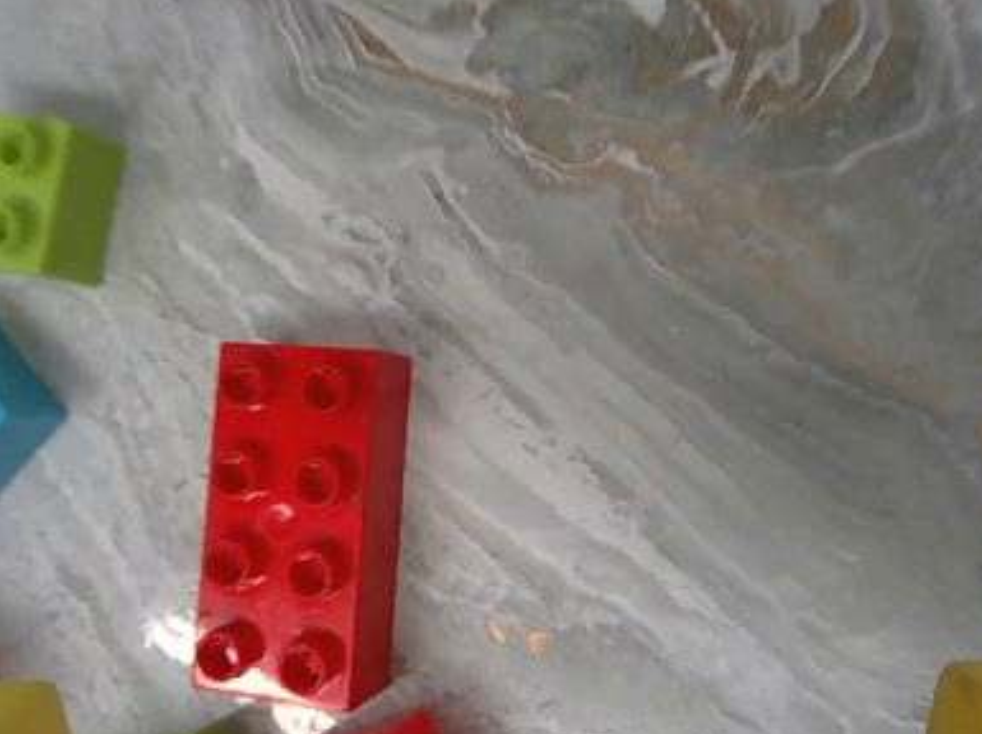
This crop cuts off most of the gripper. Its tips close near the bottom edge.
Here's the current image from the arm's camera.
What is the remaining forward travel for the fingers to reach the red square at x=307, y=482? About 8.0 cm.
Which side would I find the red square at x=307, y=482 on relative to my fingers, left or right? Looks like left.
